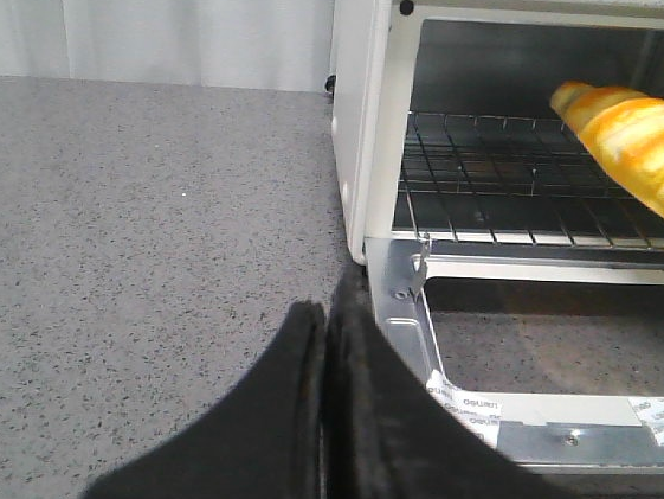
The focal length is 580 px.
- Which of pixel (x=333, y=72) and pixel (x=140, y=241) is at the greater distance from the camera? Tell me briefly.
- pixel (x=333, y=72)
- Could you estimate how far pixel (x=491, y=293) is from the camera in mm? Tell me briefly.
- I'd say 407 mm.
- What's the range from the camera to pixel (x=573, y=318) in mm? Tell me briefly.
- 392 mm from the camera.
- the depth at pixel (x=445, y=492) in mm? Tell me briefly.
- That's 60 mm.
